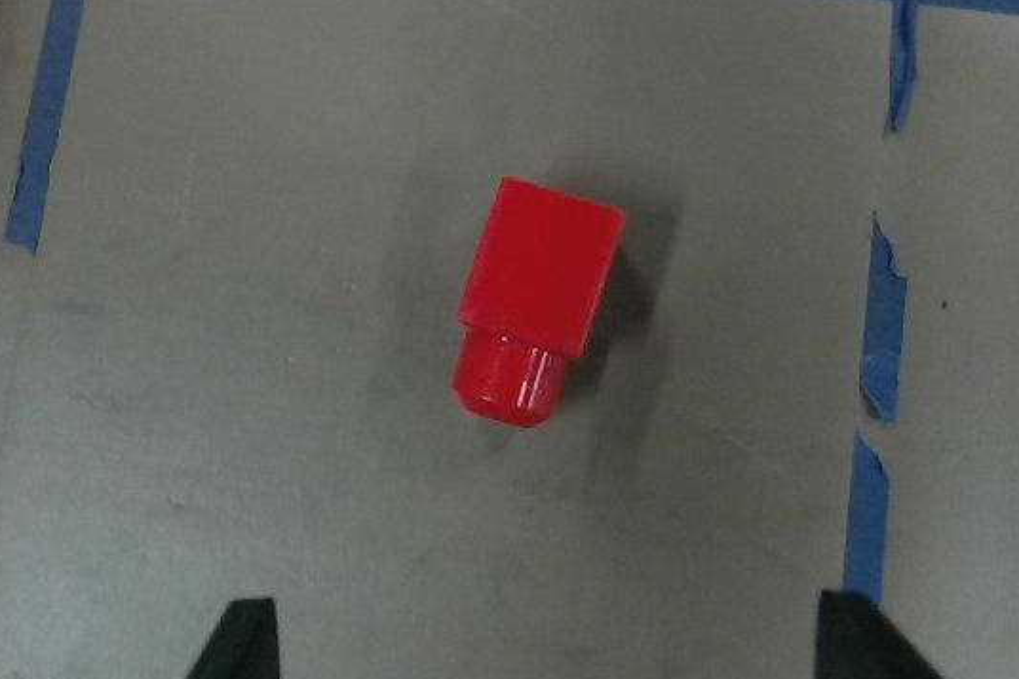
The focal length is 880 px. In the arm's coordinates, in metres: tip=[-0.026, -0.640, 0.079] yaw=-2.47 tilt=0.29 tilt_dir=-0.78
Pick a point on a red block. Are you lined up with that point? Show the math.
Red block: pixel (538, 276)
Going straight down, the gripper lands at: (534, 563)
Offset right in the picture ≈ 0.002 m
Offset up in the picture ≈ 0.070 m
Picture right, in the arm's axes = (cos(yaw), sin(yaw)) = (cos(-2.47), sin(-2.47)) = (-0.783, -0.622)
Picture up, in the arm's axes = (-sin(yaw), cos(yaw)) = (0.622, -0.783)
Move = offset right × picture right + offset up × picture up = 0.002 × (-0.783, -0.622) + 0.070 × (0.622, -0.783) = (0.042, -0.056) m
Goal = tip + move = (-0.026, -0.640) + (0.042, -0.056) = (0.016, -0.696) m
Length of the move = √(0.042² + (-0.056)²) = 0.070 m
Lined up (within 0.02 m)? 0.070 ≥ 0.02, so no
